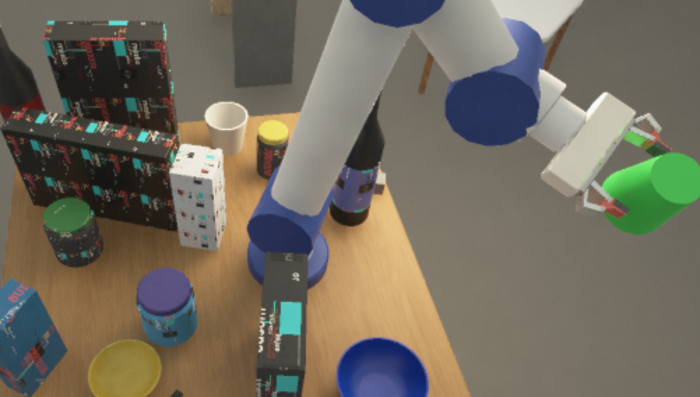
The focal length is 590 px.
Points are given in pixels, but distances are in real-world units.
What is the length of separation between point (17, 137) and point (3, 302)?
320mm

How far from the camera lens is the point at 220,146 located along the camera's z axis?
3.889 ft

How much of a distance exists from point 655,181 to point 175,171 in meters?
0.652

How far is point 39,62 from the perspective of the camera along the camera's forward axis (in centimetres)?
250.9

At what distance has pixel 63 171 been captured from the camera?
3.225 feet

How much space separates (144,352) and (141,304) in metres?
0.099

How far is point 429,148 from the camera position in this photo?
7.989 ft

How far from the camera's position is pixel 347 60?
680 mm

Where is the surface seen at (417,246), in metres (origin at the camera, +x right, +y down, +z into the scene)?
(0.231, 0.170, 2.089)

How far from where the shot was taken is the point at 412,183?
2.292m

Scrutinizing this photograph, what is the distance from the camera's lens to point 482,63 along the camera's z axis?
692 millimetres

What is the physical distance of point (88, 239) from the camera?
954 mm

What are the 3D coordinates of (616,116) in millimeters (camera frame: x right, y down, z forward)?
(321, -98, 753)

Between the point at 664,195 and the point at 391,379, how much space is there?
18.30 inches
